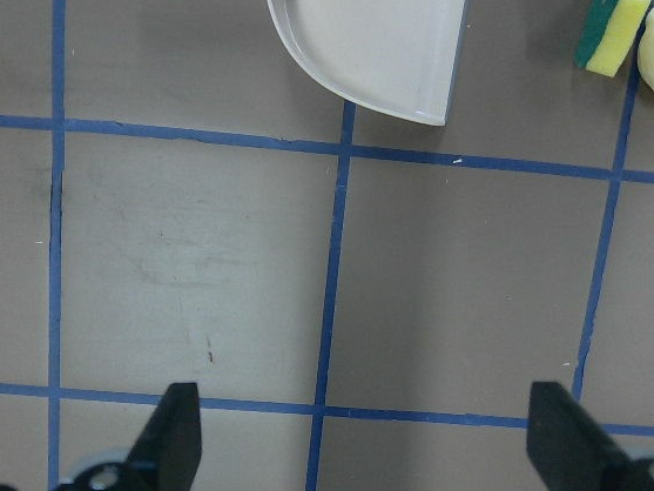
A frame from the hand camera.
Looking at this photo, what's the depth of the point at 493,4?

Roughly 0.45 meters.

Between the point at 463,34 and the point at 31,266, what's the distance?

That's roughly 0.41 meters.

Depth estimate for the point at 130,146, please.

Roughly 0.46 meters.

How far from the point at 493,4 is the point at 296,392?

0.37 meters or so.

